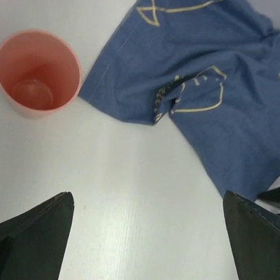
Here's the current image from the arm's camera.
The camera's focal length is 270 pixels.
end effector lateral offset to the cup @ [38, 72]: left: 15.1cm
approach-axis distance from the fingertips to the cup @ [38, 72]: 25.4cm
